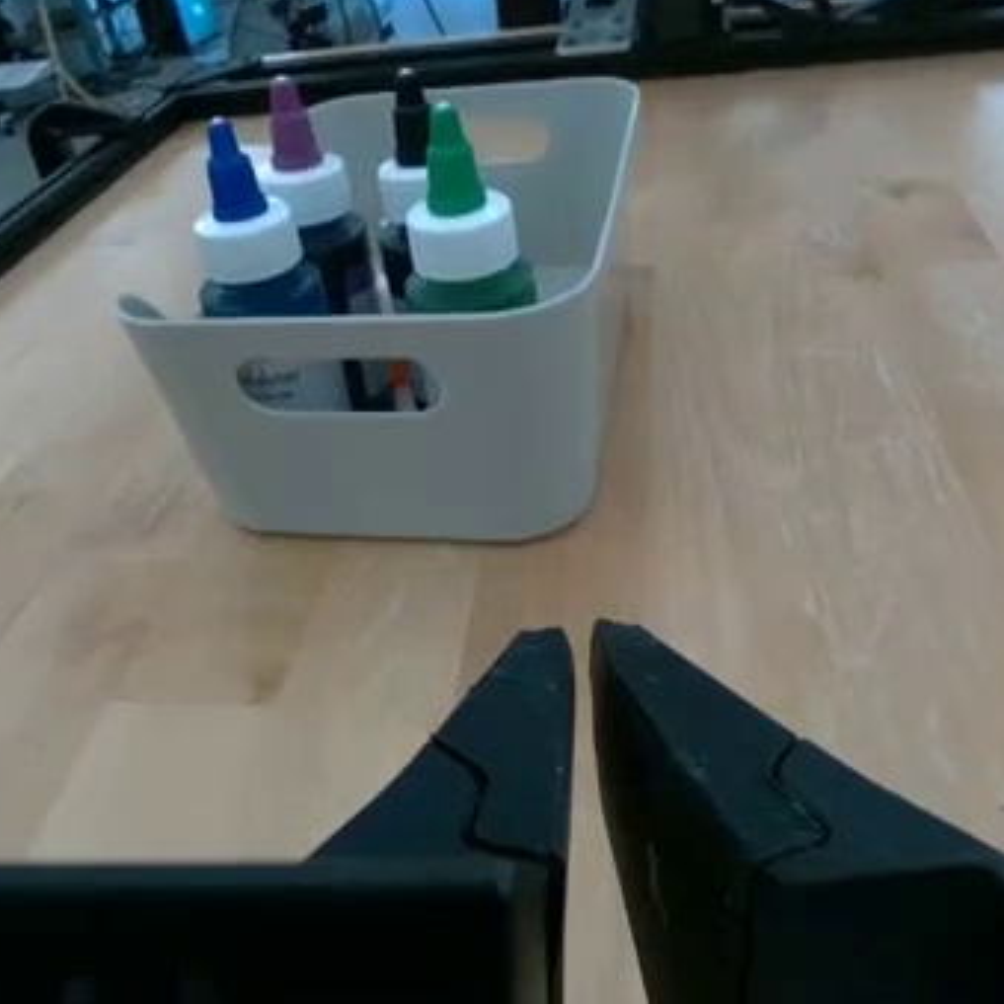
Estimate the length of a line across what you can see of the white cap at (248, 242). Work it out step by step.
Real size ≈ 2.5 cm
Opposite edges: (203, 254), (295, 231)
Apparent size = √((295 − 203)² + (254 − 231)²) = 95 px
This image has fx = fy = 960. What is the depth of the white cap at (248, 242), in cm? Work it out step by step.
Depth = focal length × real size ÷ apparent size = 960 × 2.5 ÷ 95 = 25.3 cm
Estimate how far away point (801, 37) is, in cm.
62.4
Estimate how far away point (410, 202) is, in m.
0.268
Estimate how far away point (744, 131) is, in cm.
54.3
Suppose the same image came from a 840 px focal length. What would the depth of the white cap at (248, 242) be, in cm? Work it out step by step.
Depth = focal length × real size ÷ apparent size = 840 × 2.5 ÷ 95 = 22.1 cm
